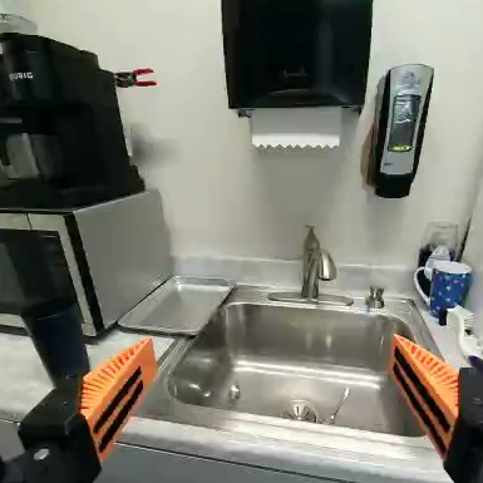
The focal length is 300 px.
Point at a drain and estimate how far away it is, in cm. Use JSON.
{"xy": [299, 410], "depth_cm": 79.9}
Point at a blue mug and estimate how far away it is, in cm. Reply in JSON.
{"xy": [449, 279], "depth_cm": 76.2}
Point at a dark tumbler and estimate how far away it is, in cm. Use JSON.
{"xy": [50, 320], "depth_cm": 53.3}
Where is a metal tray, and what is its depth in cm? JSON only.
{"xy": [181, 306], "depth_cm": 91.0}
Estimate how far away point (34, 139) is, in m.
0.696
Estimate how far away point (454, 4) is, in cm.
65.5
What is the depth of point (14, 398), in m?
0.579
